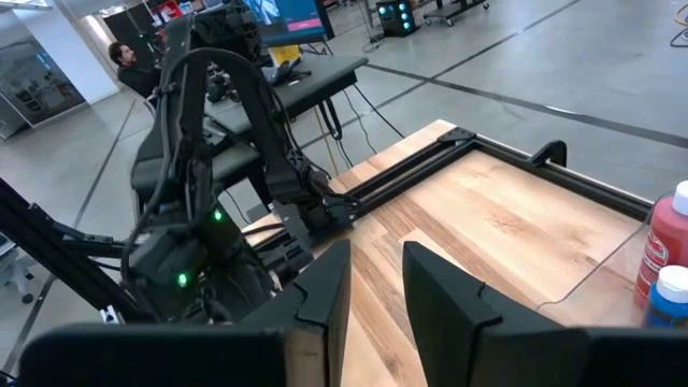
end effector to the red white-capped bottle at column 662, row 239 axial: 19.9 cm
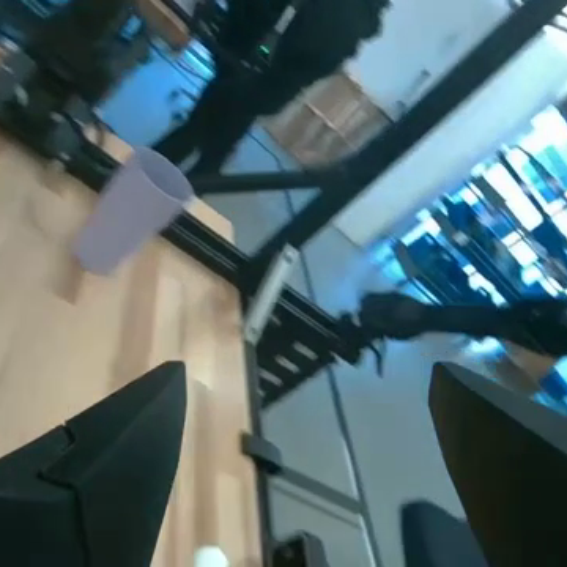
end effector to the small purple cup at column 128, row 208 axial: 41.2 cm
